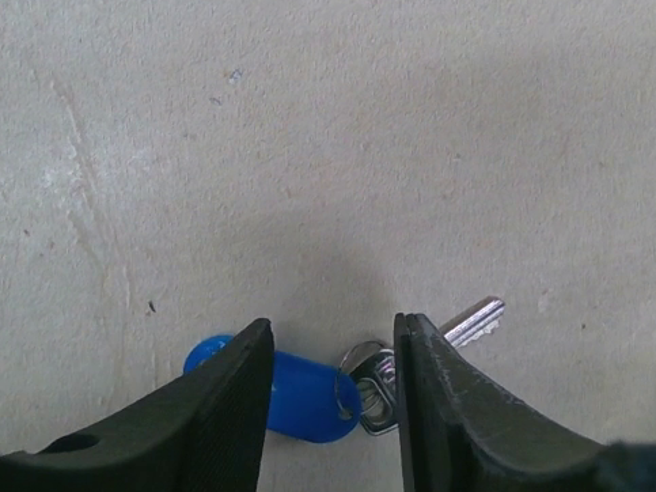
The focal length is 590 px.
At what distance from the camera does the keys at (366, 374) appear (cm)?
Maybe 16.2 cm.
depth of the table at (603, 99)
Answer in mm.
Roughly 162 mm from the viewpoint.
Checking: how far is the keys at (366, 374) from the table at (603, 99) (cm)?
It comes to 10.4 cm.
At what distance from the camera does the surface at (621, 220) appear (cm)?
16.8 cm from the camera.
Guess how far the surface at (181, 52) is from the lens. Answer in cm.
Somewhere near 15.0 cm.
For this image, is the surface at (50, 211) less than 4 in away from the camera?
no
